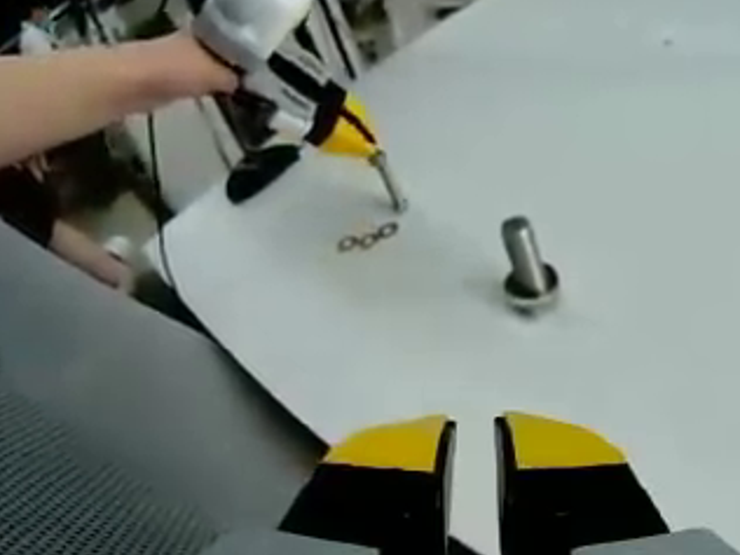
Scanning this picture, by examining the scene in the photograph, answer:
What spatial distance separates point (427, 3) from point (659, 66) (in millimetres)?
2120

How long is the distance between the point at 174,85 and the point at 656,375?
38.3 cm

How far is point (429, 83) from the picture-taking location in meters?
0.674

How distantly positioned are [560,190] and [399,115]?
307mm

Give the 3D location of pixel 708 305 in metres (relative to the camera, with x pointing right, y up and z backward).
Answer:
(0.204, -0.025, -0.252)

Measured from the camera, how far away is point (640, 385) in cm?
24.3

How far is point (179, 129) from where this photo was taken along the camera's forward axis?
2.048 meters

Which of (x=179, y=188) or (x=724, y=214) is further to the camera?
(x=179, y=188)

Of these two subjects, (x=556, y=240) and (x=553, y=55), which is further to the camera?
(x=553, y=55)

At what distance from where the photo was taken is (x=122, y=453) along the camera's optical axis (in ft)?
0.774

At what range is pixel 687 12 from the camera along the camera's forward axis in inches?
21.27

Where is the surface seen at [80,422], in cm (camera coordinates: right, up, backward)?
(-16.0, -8.4, -23.0)

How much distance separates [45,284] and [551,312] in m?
0.362

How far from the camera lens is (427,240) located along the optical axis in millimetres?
417

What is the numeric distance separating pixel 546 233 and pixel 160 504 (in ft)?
1.055

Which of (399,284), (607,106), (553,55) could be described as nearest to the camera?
(399,284)

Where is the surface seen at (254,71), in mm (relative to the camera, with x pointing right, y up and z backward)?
(-93, 153, -349)

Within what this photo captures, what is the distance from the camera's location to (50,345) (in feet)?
0.867

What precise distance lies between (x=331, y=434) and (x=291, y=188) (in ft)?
1.182

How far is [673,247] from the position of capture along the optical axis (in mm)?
295

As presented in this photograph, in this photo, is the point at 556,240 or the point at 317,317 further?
the point at 317,317

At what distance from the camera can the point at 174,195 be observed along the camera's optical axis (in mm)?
2194

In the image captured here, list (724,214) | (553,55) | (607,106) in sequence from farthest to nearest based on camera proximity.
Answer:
(553,55) > (607,106) > (724,214)
